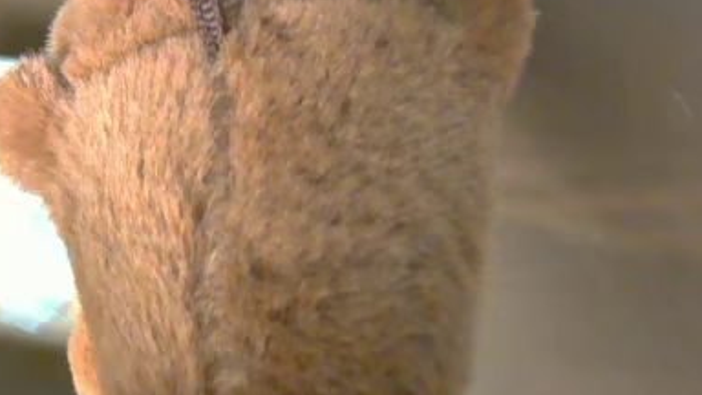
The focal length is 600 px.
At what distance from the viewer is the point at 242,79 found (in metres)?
0.066

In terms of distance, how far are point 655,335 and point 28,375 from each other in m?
0.359

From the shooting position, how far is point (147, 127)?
0.215ft

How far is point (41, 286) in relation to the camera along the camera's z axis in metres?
0.340

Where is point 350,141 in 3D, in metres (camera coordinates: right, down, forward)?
(0.000, -0.006, 0.066)

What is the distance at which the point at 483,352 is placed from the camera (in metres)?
0.356

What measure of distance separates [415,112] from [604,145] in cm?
33.1

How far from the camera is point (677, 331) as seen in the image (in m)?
0.363

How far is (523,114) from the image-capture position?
1.205 ft

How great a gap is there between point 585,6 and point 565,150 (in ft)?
0.298

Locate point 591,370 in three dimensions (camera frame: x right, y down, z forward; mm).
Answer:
(131, 95, 358)

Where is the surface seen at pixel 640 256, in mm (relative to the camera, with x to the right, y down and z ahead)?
(162, 33, 365)

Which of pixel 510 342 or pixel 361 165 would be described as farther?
pixel 510 342

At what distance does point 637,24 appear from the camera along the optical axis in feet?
1.234

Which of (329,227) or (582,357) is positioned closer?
(329,227)

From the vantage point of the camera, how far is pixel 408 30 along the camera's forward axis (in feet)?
0.236

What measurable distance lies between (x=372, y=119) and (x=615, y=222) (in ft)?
1.093

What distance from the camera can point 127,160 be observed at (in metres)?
0.065

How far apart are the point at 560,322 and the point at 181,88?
1.093 feet

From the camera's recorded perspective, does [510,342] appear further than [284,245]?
Yes
